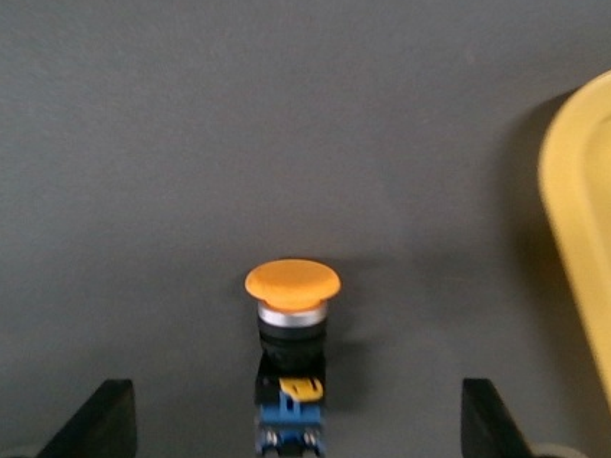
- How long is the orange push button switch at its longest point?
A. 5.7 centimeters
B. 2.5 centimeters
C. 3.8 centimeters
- C
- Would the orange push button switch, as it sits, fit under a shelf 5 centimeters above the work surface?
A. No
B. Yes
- B
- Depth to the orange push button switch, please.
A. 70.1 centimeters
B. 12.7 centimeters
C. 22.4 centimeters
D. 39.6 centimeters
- C
